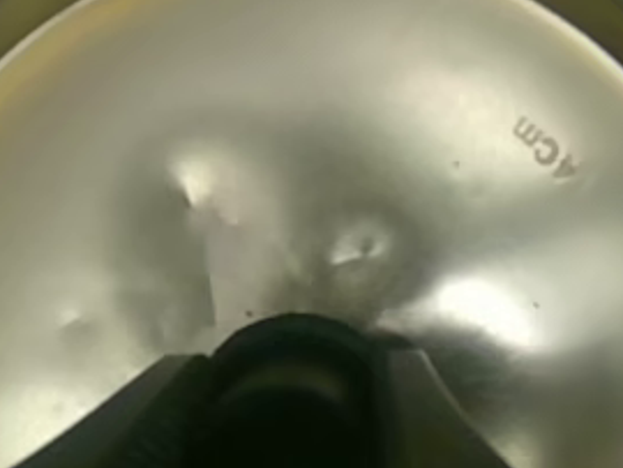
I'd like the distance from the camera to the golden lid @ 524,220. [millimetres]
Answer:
139 mm
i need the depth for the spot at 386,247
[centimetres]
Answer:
14.2 cm
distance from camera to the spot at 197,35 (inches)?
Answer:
5.6 in
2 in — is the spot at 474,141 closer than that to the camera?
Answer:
nope
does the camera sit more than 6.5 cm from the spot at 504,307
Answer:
yep
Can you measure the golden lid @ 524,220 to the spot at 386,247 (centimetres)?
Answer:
2.2 cm
